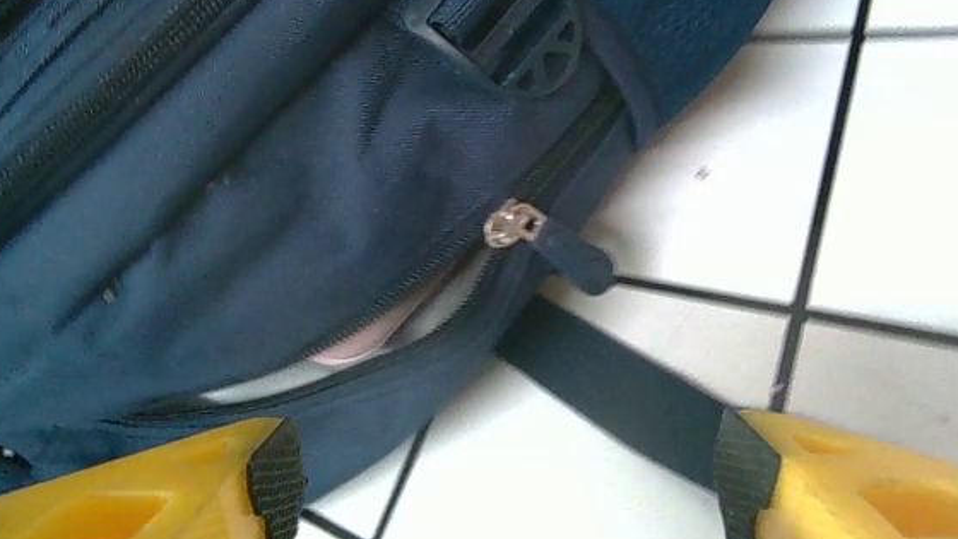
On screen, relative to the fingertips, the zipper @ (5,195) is higher.
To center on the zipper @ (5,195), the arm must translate left.
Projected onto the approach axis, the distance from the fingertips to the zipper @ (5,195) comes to 2.5 in.
